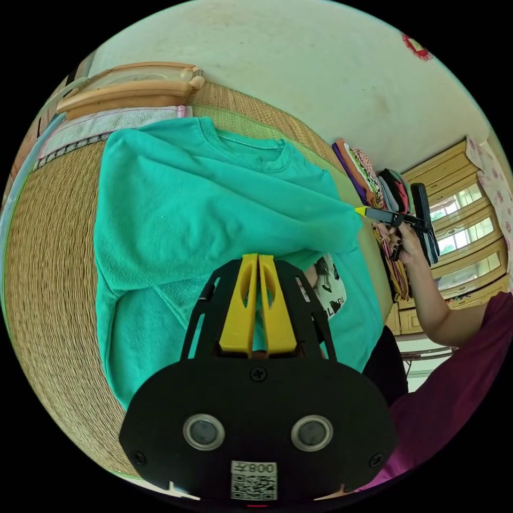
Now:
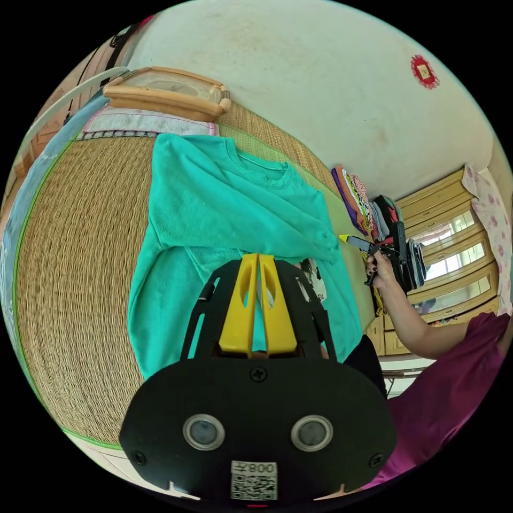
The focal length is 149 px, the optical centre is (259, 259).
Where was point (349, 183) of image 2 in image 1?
[354, 157]
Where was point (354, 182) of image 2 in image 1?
[358, 156]
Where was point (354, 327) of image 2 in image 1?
[374, 321]
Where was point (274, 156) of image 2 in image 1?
[266, 134]
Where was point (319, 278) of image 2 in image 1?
[337, 278]
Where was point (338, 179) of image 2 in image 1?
[341, 155]
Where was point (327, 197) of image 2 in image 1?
[334, 175]
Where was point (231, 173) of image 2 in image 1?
[210, 159]
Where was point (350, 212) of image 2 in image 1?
[358, 190]
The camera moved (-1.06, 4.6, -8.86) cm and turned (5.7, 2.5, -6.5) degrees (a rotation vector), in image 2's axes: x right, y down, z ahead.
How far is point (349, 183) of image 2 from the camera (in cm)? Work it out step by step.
Match in image 1: (354, 157)
Lens distortion: too large to triangulate
Depth by eye ≈ 92.4 cm
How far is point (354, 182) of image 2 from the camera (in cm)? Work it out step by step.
Match in image 1: (358, 156)
Lens distortion: too large to triangulate
Depth by eye ≈ 91.9 cm
